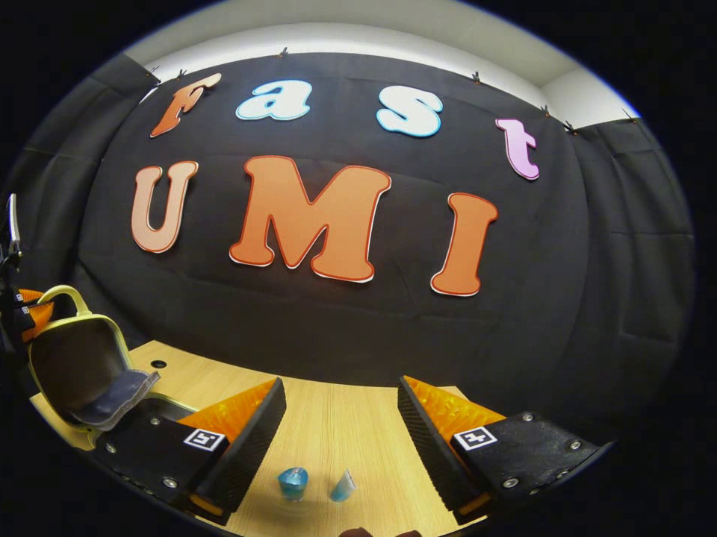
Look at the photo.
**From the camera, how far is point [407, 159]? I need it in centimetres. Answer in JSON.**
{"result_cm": 52.8}

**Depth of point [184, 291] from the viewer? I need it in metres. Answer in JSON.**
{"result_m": 0.527}

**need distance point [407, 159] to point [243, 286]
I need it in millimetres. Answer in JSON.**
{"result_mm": 538}

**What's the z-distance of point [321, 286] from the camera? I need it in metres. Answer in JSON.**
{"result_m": 0.553}

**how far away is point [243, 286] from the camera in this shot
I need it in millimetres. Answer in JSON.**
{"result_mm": 540}

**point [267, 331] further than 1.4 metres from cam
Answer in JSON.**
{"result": false}

